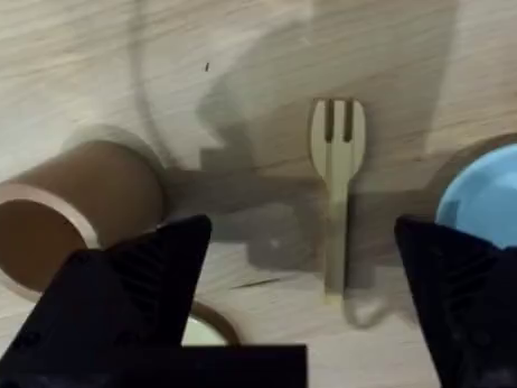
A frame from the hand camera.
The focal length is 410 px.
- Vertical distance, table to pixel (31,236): 3.8 centimetres
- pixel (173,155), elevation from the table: 0.0 centimetres
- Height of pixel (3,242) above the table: 5.0 centimetres
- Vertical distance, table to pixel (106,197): 3.9 centimetres
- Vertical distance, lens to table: 18.7 centimetres
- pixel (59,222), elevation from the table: 2.3 centimetres
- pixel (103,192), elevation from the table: 3.8 centimetres
